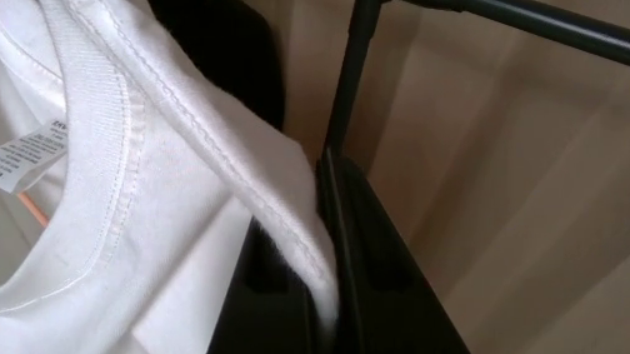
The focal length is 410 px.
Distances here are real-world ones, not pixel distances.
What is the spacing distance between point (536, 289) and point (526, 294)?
2.6 cm

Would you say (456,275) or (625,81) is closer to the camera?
(625,81)

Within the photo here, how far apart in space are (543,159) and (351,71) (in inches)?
14.22

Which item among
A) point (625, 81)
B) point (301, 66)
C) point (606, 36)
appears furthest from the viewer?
point (301, 66)

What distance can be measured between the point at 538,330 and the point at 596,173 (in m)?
0.36

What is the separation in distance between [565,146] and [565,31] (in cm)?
33.2

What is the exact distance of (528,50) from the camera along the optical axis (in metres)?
0.51

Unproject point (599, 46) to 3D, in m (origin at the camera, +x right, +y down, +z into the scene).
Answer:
(0.176, -0.081, 0.266)

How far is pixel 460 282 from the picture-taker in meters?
0.82

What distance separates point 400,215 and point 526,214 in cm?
22.4

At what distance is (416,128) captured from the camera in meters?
0.66

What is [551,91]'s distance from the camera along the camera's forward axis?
0.53 metres

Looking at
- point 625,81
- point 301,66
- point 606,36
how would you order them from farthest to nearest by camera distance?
point 301,66 → point 625,81 → point 606,36

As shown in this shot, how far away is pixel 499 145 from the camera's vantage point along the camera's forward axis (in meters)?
0.60

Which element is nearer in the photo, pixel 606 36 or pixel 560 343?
pixel 606 36

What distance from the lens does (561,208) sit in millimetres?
607

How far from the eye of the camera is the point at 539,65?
51.7 cm

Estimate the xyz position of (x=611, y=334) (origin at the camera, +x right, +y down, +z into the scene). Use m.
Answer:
(0.475, 0.254, 0.682)

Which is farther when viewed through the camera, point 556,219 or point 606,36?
point 556,219

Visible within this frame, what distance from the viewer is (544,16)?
275mm

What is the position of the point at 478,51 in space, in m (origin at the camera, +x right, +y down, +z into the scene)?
(0.209, -0.162, 0.543)

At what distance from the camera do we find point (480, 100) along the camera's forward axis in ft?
1.91

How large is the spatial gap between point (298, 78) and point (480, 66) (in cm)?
30.8
